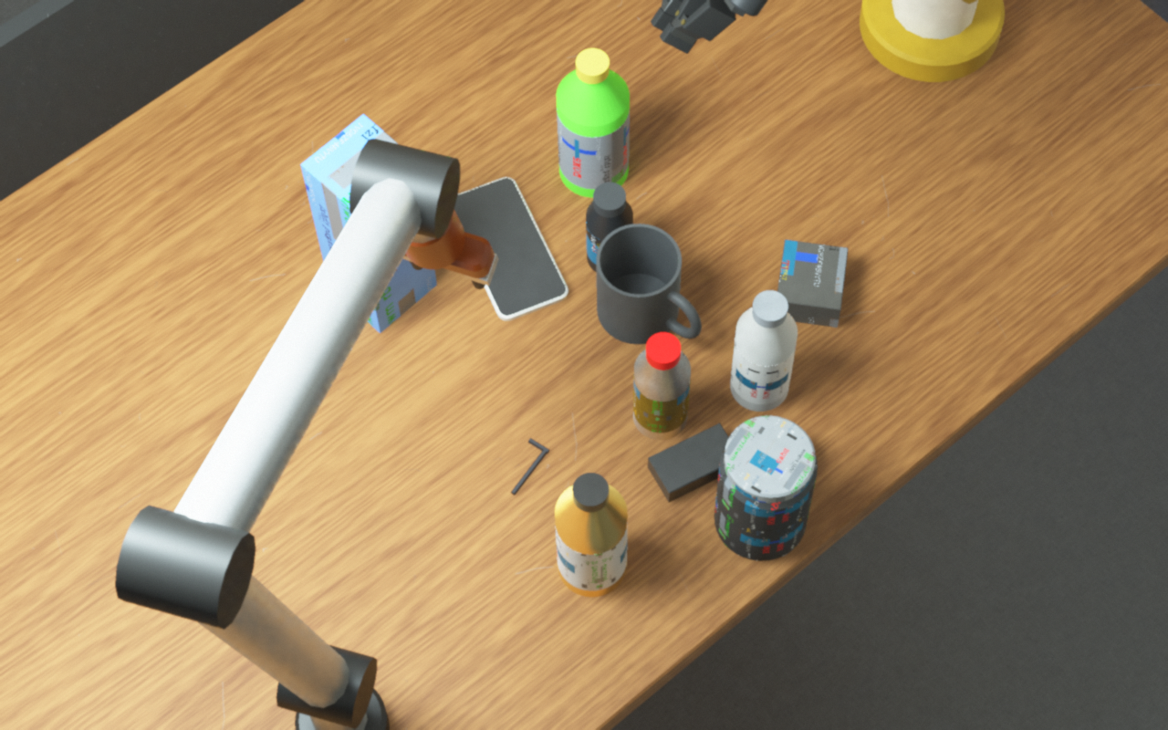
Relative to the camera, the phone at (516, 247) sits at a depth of 2.0 m.
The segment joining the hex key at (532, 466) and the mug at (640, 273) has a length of 0.2 m.
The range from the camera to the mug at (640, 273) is 2.0 m.
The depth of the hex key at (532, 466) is 1.9 m.
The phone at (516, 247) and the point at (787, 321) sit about 0.3 m from each other.
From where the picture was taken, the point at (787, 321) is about 1.8 m away.
